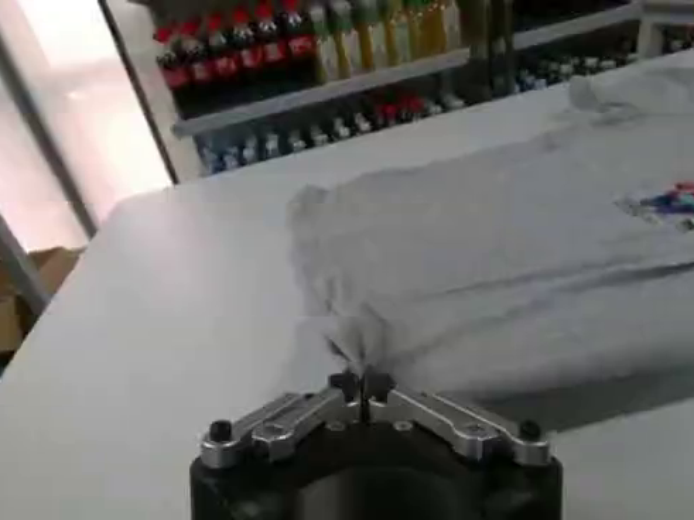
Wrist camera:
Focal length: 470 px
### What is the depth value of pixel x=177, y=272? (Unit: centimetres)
Depth: 43.3 cm.

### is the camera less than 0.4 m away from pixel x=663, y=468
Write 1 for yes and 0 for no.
1

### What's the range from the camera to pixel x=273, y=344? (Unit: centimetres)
Its depth is about 31.5 cm.

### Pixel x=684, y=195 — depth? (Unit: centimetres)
Pixel x=684, y=195 sits about 36.8 cm away.

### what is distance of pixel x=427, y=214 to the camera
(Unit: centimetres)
The camera is 41.6 cm from pixel x=427, y=214.

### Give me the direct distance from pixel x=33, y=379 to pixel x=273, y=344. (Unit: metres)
I get 0.186 m.

